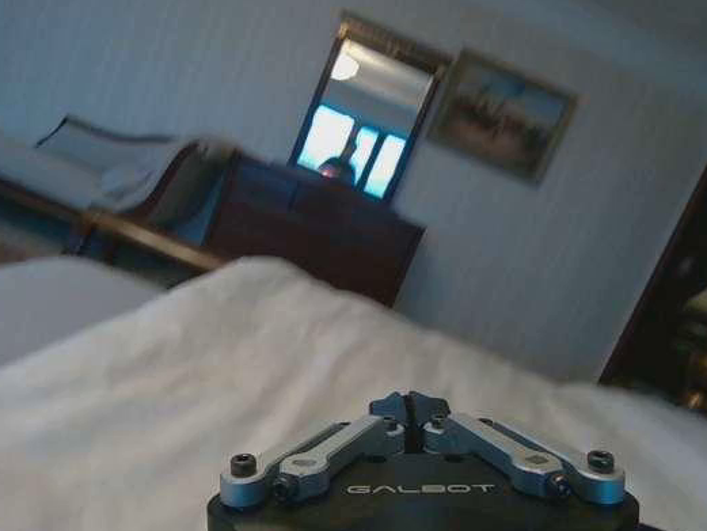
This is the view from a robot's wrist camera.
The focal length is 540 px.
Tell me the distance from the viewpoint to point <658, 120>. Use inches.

133.4 in

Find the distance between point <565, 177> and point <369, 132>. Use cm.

130.2 cm

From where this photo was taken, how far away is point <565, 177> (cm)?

345.1 cm

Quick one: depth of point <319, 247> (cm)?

308.0 cm

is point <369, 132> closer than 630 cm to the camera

yes

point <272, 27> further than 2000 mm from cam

yes

